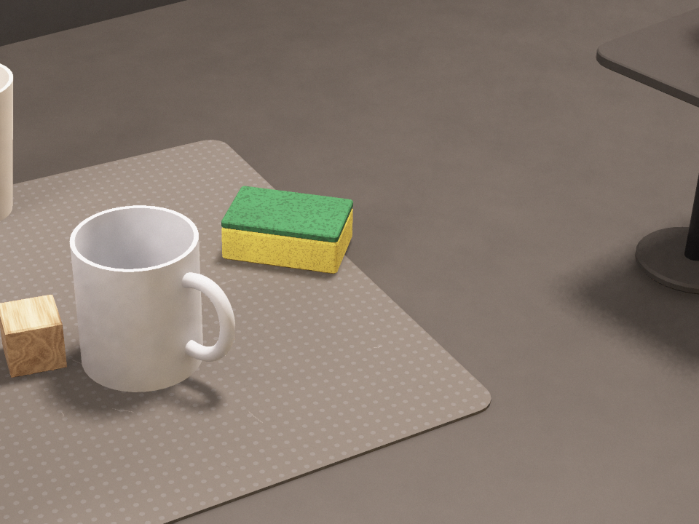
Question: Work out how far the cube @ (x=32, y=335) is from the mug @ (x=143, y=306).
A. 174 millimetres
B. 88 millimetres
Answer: B

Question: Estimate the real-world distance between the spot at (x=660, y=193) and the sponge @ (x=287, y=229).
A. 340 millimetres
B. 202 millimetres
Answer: A

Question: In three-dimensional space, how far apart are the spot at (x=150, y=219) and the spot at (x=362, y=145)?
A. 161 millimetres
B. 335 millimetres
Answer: B

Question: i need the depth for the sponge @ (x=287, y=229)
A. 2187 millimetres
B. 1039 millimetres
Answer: B

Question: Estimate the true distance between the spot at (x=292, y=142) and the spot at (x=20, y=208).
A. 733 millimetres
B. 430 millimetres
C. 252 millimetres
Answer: C

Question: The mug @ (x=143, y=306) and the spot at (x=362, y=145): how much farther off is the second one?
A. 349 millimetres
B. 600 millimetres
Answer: A

